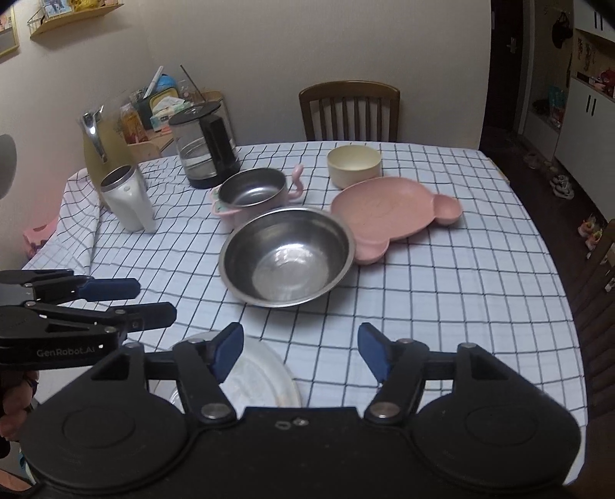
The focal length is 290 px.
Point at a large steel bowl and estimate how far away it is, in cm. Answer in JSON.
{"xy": [288, 256], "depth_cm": 45.1}
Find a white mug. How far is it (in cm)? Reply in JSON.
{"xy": [129, 200], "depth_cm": 48.2}
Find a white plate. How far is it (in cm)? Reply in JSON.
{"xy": [261, 378], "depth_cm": 30.9}
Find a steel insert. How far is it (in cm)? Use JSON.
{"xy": [254, 194], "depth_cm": 53.0}
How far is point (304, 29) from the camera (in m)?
0.925
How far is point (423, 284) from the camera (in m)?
0.382
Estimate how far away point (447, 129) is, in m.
1.158
